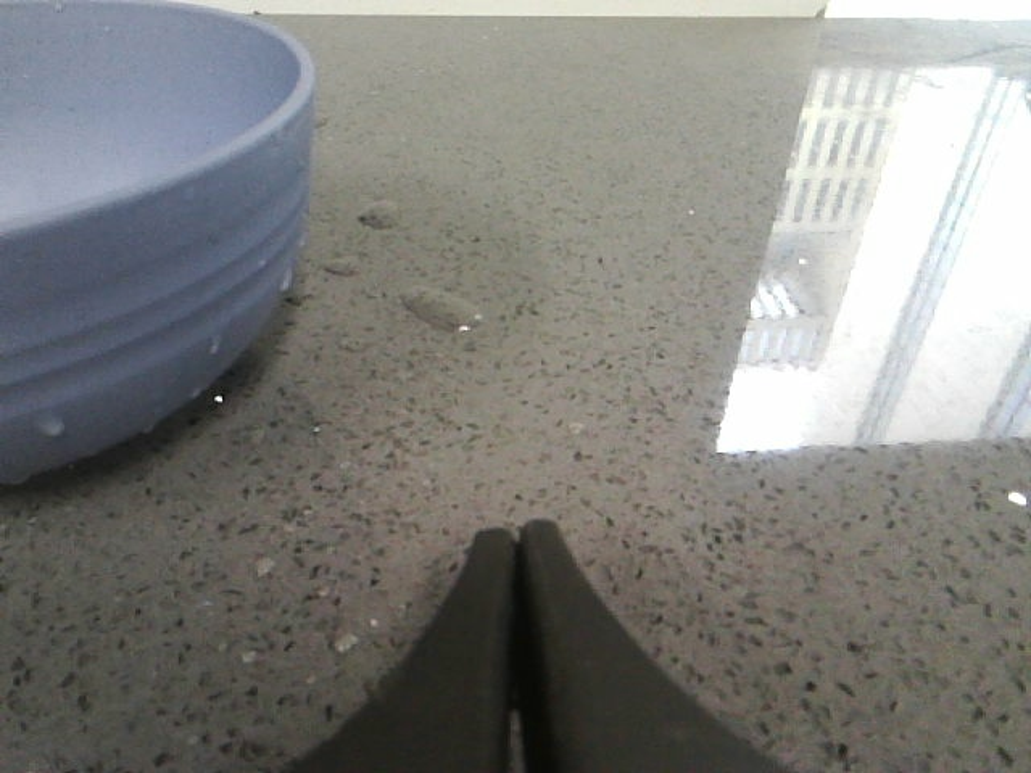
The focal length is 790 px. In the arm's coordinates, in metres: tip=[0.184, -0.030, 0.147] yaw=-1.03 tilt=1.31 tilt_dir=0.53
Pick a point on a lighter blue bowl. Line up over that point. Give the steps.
Lighter blue bowl: pixel (155, 119)
Going straight down, the gripper lands at: (525, 698)
Offset right in the image ≈ -0.093 m
Offset up in the image ≈ 0.132 m
Image right, in the arm's axes = (cos(yaw), sin(yaw)) = (cos(-1.03), sin(-1.03)) = (0.515, -0.857)
Image up, in the arm's axes = (-sin(yaw), cos(yaw)) = (0.857, 0.515)
Move = offset right × image right + offset up × image up = -0.093 × (0.515, -0.857) + 0.132 × (0.857, 0.515) = (0.065, 0.148) m
Target = tip + move = (0.184, -0.030) + (0.065, 0.148) = (0.249, 0.118) m
Distance to move = √(0.065² + 0.148²) = 0.162 m
Lined up before the move (within 0.02 m)? 0.162 ≥ 0.02, so no
